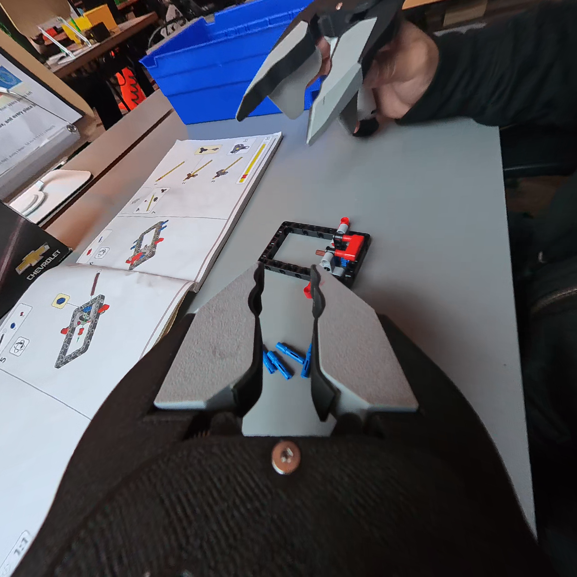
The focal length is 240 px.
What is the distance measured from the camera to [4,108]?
33.5cm

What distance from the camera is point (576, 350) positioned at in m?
0.13

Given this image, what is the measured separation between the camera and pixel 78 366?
21.1cm

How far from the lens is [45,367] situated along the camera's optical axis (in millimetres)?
219

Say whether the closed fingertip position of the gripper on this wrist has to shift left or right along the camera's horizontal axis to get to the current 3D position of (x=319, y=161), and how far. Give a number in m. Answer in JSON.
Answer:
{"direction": "right", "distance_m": 0.039}

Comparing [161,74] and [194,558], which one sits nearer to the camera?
[194,558]

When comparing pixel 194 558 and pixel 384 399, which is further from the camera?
pixel 384 399

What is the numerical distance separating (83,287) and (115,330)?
0.07 meters

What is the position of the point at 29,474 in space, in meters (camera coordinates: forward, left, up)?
(0.172, 0.184, -0.132)

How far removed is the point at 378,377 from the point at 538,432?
0.14m

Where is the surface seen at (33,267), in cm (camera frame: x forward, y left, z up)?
(29.4, 31.0, 2.6)

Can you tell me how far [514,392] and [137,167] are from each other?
549 mm

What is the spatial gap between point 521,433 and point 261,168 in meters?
0.33

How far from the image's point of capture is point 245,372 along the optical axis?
72 millimetres

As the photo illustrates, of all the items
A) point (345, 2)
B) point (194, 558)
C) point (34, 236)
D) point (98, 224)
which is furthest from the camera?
point (98, 224)

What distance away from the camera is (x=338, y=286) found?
110mm

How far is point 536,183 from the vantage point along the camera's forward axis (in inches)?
35.44

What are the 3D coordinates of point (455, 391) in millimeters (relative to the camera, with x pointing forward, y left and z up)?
(67, -46, -28)

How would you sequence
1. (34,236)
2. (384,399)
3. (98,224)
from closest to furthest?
(384,399) → (34,236) → (98,224)

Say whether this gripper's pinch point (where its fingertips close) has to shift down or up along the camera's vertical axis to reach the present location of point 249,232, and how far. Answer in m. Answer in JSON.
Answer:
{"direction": "up", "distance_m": 0.045}

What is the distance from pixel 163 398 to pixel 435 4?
739 mm

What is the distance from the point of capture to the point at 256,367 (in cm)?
7.3

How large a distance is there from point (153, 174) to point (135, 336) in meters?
0.29

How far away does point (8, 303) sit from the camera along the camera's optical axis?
283 mm

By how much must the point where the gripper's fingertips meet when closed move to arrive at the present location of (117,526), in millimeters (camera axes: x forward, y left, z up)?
(-111, 29, -55)

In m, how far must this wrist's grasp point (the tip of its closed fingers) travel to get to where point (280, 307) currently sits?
0.06

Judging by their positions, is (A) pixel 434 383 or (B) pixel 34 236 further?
(B) pixel 34 236
